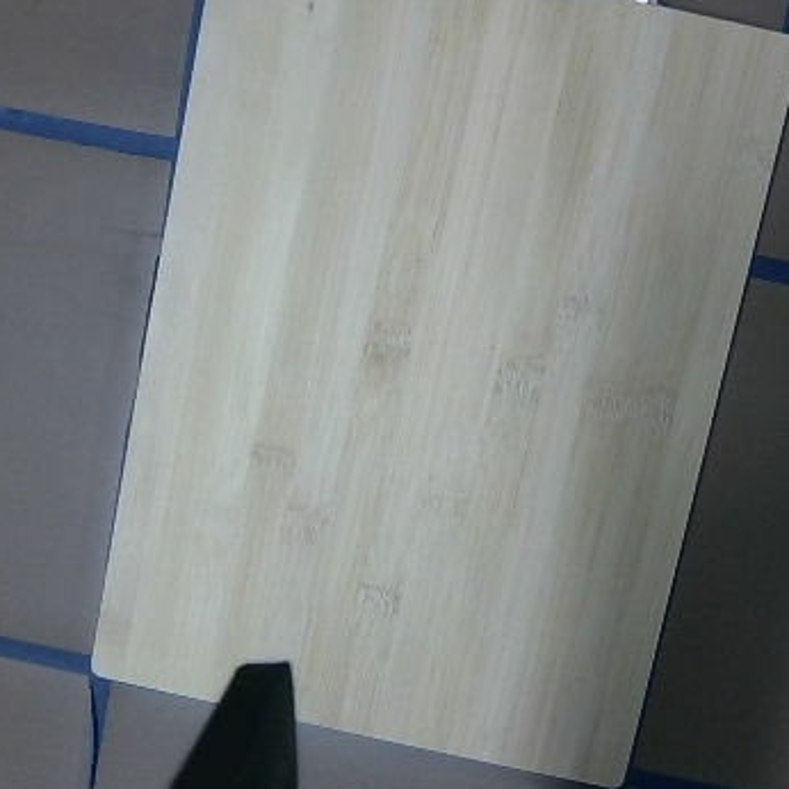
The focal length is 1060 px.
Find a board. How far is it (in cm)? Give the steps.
Location: (466, 204)
Edges: (156, 292), (710, 414)
Size in the image = sqrt((710 - 156)^2 + (414 - 292)^2) = 567 px
Real size ≈ 24.0 cm
Distance = focal length * real size / size in the image = 1060 * 24.0 / 567 = 44.9 cm
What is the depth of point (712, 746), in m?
0.474
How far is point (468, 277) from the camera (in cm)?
44.2
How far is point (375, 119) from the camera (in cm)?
43.6
